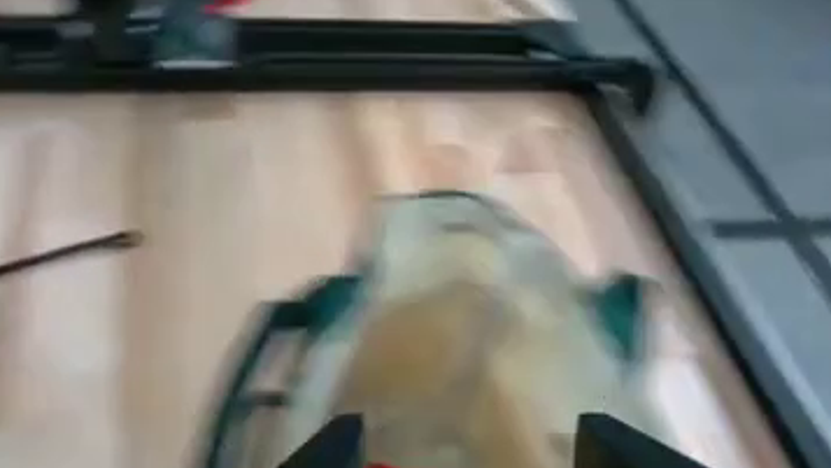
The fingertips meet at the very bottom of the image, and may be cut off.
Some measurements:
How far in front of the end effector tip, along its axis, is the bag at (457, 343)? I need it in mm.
212
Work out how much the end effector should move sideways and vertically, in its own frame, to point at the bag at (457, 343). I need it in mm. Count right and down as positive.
7, 68
